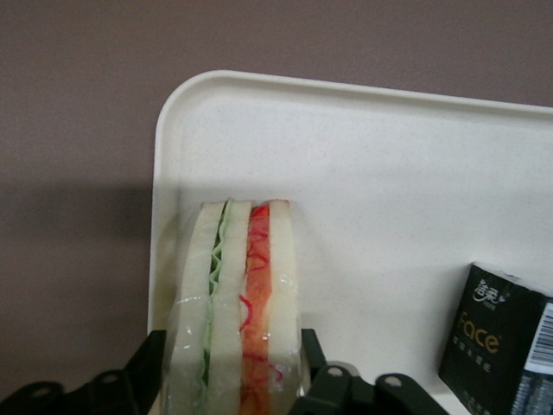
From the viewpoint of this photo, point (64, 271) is 18.4 centimetres away.
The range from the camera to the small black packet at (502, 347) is 16.3 centimetres.
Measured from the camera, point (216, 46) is 18.1 centimetres away.
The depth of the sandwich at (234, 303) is 12.9 centimetres.
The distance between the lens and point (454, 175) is 19.4 centimetres.
